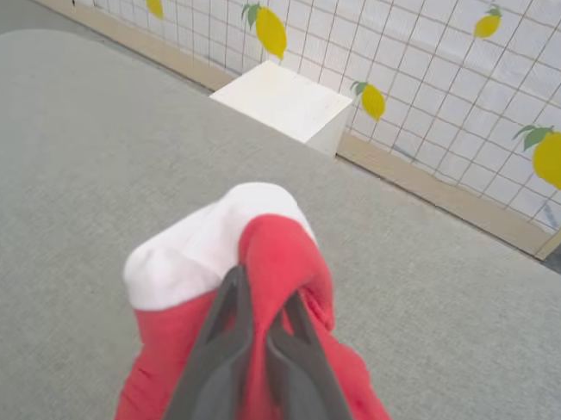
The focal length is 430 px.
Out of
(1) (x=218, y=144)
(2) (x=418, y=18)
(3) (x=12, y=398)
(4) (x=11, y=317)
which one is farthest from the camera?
(2) (x=418, y=18)

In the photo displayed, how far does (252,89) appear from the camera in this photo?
88.8 cm

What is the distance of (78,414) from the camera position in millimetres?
216

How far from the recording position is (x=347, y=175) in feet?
1.305

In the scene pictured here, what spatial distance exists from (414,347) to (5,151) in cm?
35.1

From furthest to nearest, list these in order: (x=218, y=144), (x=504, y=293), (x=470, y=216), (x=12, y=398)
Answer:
(x=470, y=216) → (x=218, y=144) → (x=504, y=293) → (x=12, y=398)

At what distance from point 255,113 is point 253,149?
1.452 feet

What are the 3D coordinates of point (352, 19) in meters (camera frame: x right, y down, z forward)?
(0.128, -0.345, 0.810)

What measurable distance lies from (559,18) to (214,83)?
28.03 inches

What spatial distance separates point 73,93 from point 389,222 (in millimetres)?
327

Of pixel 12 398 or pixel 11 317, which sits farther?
pixel 11 317

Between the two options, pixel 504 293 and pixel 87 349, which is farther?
pixel 504 293

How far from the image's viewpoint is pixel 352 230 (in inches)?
13.57

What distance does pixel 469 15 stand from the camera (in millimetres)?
707

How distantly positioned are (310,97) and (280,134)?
49.0cm

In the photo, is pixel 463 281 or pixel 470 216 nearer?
pixel 463 281

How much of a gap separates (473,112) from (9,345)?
780mm

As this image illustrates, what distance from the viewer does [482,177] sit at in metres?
0.841

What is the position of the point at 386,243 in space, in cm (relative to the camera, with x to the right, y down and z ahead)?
(8.2, 2.6, 34.0)

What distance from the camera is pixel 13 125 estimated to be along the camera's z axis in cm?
36.9

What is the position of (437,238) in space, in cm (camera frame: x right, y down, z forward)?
(12.6, 2.4, 35.7)

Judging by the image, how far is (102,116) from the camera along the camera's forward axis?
39.4 centimetres

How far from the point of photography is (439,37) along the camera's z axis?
2.454 ft
